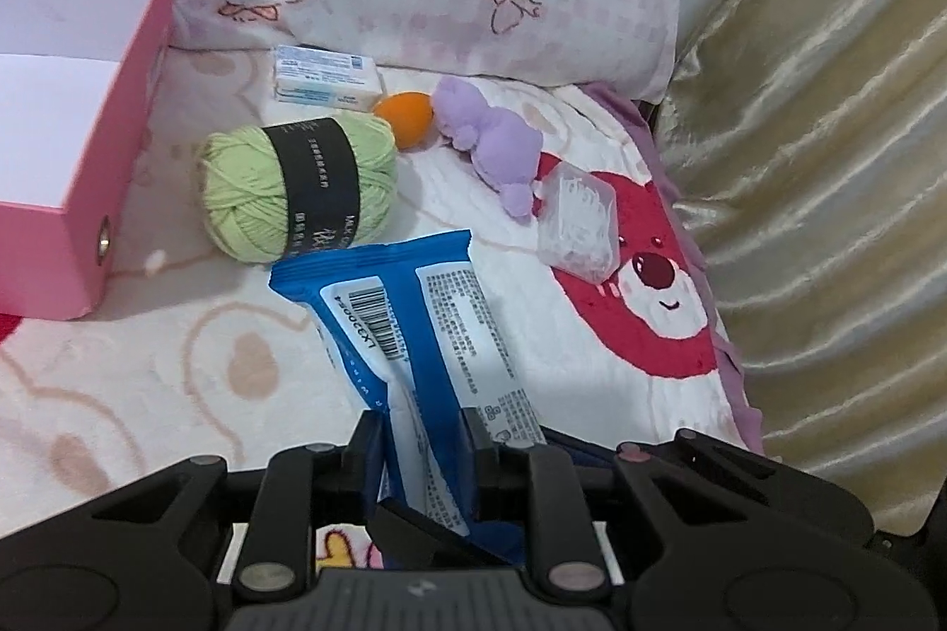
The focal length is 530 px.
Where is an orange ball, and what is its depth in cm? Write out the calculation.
Position in the image: (404, 115)
Edge pixels: (398, 92), (411, 148)
Size in the image = sqrt((411 - 398)^2 + (148 - 92)^2) = 57 px
True size ≈ 4.2 cm
Depth = focal length * true size / size in the image = 530 * 4.2 / 57 = 39.1 cm
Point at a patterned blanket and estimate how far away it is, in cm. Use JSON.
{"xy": [94, 374], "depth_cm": 23.0}
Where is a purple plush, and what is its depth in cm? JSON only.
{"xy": [496, 147], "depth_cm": 37.4}
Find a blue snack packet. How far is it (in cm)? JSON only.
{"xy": [413, 346], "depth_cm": 16.4}
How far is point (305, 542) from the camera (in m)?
0.07
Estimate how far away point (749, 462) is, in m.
0.15
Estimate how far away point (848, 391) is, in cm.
53.1
